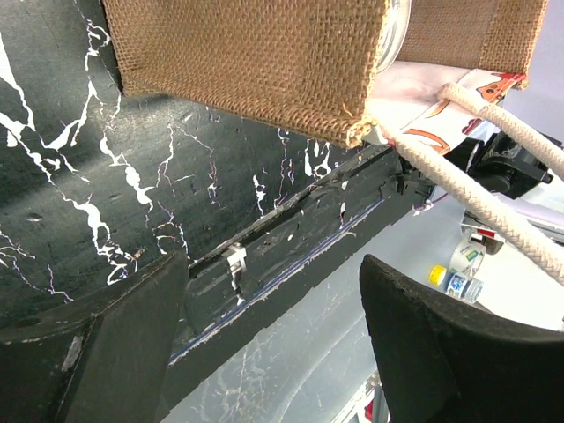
Looking through the camera, the point at (345,176) is about 40.8 centimeters away.
Measured from the camera, the point at (519,313) sits behind the point at (362,379) by 170.1 centimeters.
The z-distance from the camera to the point at (216,34) is 14.3 centimeters.
